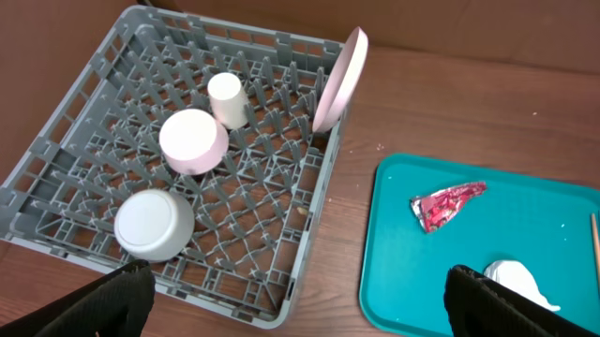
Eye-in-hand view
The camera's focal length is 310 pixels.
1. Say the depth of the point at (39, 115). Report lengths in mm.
577
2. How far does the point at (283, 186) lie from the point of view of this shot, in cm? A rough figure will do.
55
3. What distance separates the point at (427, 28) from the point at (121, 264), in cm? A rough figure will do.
71
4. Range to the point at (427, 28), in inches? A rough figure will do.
24
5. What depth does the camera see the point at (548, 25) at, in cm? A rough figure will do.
56
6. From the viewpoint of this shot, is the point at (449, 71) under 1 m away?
yep
